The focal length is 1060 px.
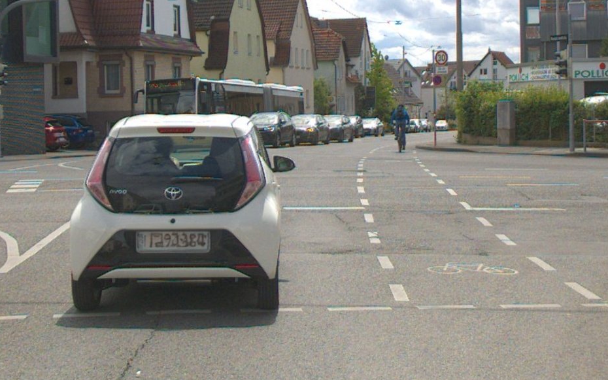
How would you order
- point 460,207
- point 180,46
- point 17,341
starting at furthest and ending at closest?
point 180,46
point 460,207
point 17,341

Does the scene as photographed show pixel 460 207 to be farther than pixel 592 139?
No

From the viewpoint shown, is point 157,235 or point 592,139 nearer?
point 157,235

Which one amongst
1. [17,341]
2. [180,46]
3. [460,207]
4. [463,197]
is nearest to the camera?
[17,341]

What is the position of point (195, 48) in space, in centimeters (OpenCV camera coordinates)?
(-611, -750, 5863)

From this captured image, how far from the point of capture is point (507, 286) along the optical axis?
9.57 metres

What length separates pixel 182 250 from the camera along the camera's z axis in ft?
25.0

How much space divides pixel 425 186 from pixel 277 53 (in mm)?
60245

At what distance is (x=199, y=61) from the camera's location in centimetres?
6503

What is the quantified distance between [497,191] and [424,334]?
12.1m

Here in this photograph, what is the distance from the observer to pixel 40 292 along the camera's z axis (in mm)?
9058

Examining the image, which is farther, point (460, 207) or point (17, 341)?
point (460, 207)

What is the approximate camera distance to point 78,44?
50337mm

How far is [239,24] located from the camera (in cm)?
6739

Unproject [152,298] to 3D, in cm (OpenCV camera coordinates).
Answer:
(-120, 82, 844)

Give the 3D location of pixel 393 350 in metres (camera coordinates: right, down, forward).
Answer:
(0.59, 1.00, 7.05)

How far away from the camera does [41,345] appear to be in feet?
23.4

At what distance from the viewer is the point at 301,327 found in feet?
25.0

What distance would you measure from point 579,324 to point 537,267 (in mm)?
2861

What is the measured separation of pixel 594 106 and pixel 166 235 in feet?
100

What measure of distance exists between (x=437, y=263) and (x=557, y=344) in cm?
370

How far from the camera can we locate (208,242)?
7459mm

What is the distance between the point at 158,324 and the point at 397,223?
722 centimetres
